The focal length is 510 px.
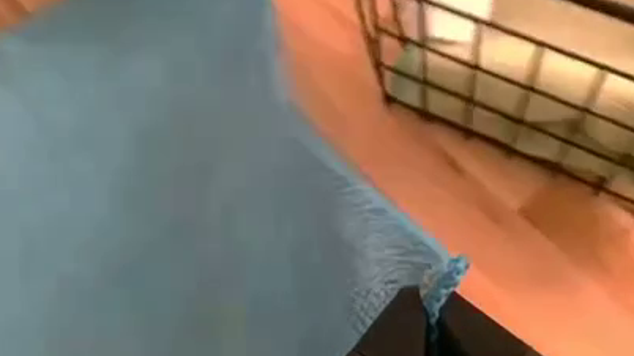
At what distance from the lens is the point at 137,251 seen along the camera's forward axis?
0.265 m

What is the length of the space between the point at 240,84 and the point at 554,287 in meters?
0.210

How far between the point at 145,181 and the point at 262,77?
91 mm

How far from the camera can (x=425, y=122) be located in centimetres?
29.7

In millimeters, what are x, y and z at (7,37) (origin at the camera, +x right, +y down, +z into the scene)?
(-198, -90, 362)

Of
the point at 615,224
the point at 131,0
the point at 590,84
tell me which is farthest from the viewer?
the point at 131,0

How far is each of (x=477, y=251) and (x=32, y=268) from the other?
22.3 cm

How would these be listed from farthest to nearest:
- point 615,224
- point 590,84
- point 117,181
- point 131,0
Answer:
point 131,0
point 117,181
point 615,224
point 590,84

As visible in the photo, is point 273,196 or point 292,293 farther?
point 273,196

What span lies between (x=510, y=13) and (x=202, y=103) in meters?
0.179

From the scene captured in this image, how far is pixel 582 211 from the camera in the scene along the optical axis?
255mm

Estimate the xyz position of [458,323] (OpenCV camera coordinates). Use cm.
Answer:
(2.3, 2.4, 8.0)

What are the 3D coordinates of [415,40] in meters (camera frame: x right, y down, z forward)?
(0.052, -0.071, 0.266)

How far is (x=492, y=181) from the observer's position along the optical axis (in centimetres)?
27.1

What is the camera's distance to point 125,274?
260 mm

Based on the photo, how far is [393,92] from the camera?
29.6 centimetres

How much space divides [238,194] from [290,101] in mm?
72

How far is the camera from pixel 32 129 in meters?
0.315

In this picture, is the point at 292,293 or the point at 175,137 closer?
the point at 292,293

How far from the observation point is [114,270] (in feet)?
0.860

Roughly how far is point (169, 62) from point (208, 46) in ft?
0.085

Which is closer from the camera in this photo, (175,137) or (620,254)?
(620,254)

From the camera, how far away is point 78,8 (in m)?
0.371
